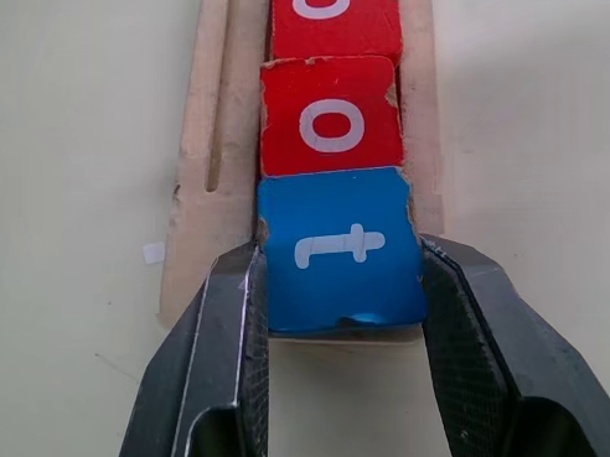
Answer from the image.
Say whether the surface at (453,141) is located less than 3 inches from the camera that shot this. No.
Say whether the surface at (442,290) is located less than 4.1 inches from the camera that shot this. Yes.
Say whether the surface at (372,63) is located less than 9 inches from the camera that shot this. Yes.
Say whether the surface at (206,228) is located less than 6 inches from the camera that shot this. Yes.
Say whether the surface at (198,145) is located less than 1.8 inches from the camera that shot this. No.
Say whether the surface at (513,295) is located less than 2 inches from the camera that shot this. No.
